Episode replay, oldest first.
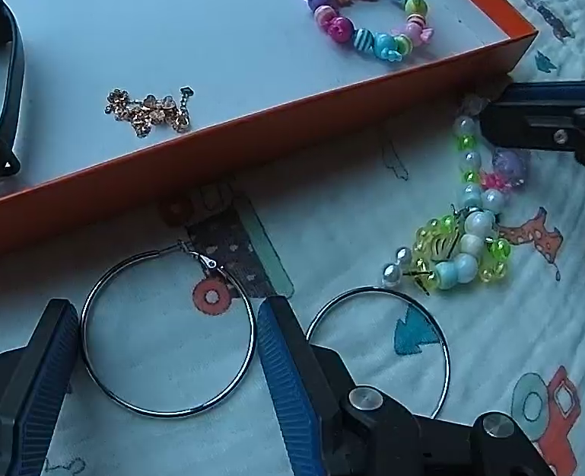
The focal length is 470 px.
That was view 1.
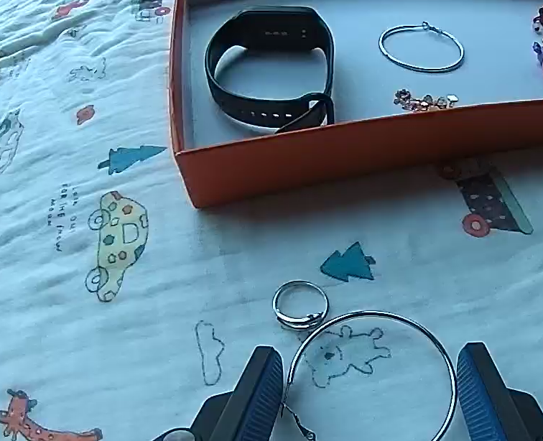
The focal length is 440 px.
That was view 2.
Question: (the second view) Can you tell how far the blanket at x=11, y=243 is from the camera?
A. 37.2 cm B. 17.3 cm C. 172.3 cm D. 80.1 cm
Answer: B.

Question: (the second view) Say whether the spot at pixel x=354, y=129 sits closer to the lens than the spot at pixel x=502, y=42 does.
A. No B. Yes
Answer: B.

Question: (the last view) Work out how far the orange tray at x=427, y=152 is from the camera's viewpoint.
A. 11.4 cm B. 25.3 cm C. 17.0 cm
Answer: C.

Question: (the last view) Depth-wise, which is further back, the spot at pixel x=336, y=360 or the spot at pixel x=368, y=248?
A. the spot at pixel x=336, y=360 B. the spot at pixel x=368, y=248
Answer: B.

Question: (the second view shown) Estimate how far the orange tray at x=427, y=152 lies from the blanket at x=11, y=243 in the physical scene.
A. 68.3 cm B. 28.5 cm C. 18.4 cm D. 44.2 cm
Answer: C.

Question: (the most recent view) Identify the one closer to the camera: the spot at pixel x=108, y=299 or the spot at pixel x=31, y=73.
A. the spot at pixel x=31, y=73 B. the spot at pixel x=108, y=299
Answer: B.

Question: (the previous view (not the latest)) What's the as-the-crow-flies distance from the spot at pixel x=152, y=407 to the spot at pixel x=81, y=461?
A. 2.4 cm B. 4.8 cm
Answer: A.

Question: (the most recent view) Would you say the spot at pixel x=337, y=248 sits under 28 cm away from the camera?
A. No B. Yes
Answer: B.

